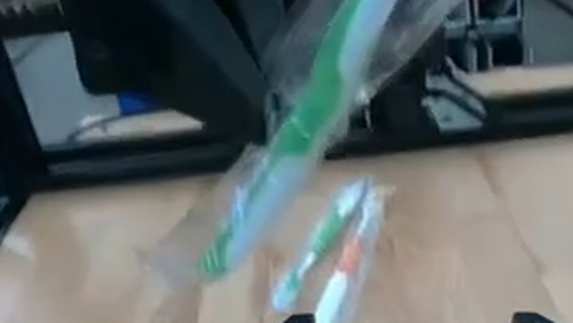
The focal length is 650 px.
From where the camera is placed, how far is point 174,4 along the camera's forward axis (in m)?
0.16

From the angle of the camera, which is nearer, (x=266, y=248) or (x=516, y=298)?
(x=516, y=298)

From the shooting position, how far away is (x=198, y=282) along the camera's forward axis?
469 millimetres

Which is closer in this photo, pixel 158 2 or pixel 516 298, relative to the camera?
pixel 158 2

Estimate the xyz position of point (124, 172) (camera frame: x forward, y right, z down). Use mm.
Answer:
(626, -150, 12)

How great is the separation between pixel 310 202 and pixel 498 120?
20.2 cm

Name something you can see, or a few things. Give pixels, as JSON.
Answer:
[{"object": "green brush", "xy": [336, 56]}]

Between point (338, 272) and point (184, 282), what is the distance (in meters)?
0.11

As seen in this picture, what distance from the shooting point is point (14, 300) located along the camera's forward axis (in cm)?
48.1

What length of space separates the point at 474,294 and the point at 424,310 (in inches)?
1.46

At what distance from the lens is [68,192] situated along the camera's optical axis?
0.63 meters

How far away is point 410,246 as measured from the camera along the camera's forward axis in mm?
474

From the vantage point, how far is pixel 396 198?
1.768 feet

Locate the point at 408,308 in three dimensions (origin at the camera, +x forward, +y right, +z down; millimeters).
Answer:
(411, 80, 97)

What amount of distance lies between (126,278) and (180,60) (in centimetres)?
35.5

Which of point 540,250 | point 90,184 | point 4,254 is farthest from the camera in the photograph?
point 90,184

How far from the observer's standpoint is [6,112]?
598 mm

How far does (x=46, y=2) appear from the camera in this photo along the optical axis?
18.8 centimetres
